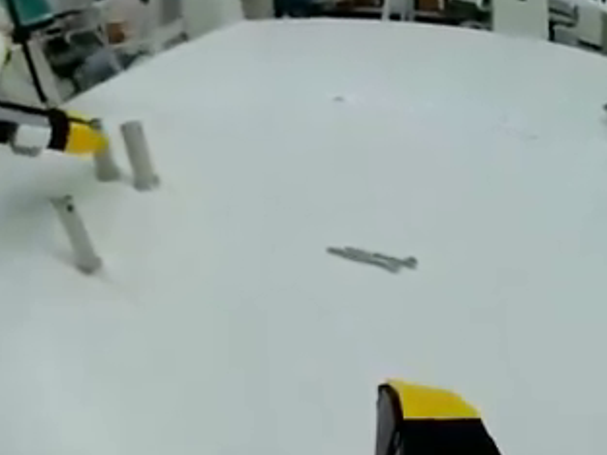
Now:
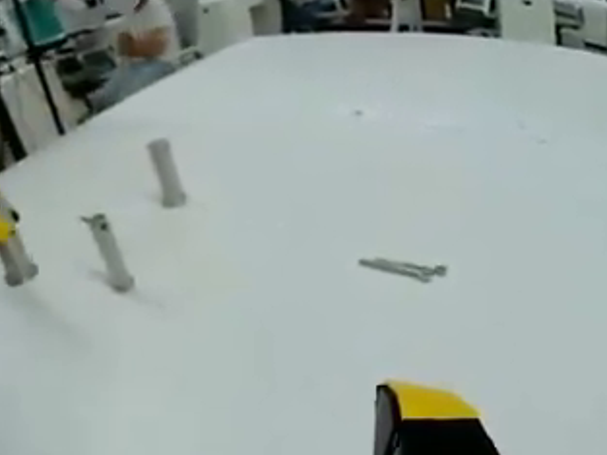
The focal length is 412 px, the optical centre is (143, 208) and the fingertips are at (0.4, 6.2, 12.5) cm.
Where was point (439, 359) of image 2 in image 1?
[414, 351]
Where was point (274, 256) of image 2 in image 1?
[243, 242]
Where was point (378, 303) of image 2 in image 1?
[350, 294]
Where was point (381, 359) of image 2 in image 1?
[353, 349]
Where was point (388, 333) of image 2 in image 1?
[361, 325]
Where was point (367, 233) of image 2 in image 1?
[342, 221]
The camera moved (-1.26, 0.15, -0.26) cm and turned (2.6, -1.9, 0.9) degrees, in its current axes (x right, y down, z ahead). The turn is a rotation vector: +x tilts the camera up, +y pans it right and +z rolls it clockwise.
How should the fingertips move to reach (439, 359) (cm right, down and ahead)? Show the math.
Match in image 1: (414, 351)
Lens distortion: too large to triangulate
Estimated depth ≈ 16.9 cm
Right of the camera ≈ 15.9 cm
Down from the camera ≈ 8.2 cm
From the fingertips = (right, down, depth) - fingertips = (15.9, 8.2, 16.9) - (0.4, 6.2, 12.5) = (15.5, 2.0, 4.4) cm
Between the fingers? no
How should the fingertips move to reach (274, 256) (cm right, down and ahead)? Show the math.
Match in image 1: (243, 242)
Lens distortion: too large to triangulate
Estimated depth ≈ 28.9 cm
Right of the camera ≈ 9.5 cm
Down from the camera ≈ 3.5 cm
From the fingertips = (right, down, depth) - fingertips = (9.5, 3.5, 28.9) - (0.4, 6.2, 12.5) = (9.1, -2.7, 16.4) cm
Between the fingers? no
